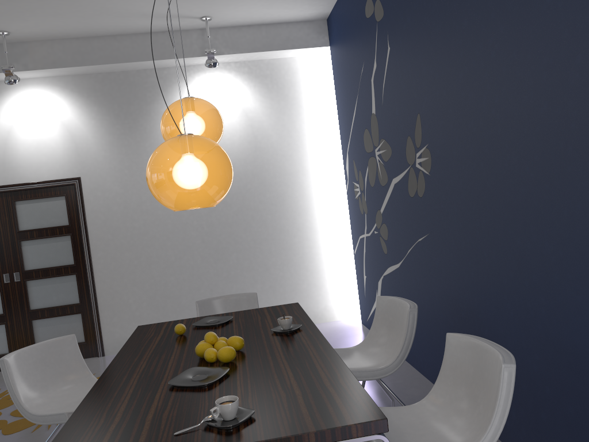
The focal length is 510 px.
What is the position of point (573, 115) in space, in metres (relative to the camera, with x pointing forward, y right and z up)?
(2.00, 1.10, 0.41)

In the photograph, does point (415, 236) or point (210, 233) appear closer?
point (415, 236)

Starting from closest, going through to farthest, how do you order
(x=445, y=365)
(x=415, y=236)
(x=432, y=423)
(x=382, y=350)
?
(x=432, y=423), (x=445, y=365), (x=382, y=350), (x=415, y=236)

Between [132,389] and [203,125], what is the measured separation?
139 cm

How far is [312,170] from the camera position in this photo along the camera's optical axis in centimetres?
611

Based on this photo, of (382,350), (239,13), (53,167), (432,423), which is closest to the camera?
(432,423)

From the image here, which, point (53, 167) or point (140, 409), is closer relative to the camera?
point (140, 409)

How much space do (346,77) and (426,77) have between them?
2.04 metres

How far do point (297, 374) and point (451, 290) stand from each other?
1588 millimetres

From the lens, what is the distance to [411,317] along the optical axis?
299cm

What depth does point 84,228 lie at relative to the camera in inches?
227

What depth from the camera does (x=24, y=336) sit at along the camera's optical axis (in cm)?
574

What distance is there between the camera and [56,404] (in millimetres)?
3058

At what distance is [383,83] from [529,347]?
2.44m

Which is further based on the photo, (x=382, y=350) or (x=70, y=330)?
(x=70, y=330)

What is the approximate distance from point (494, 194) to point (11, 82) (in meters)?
4.72

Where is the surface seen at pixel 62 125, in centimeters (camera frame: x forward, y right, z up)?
(572, -260, 107)

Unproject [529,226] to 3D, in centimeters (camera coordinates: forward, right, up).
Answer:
(239, 110, -3)

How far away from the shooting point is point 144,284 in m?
5.88

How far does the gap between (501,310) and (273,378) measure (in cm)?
136

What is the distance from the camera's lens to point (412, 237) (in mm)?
3945

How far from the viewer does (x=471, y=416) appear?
214 cm

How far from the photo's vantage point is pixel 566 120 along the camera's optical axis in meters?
2.05
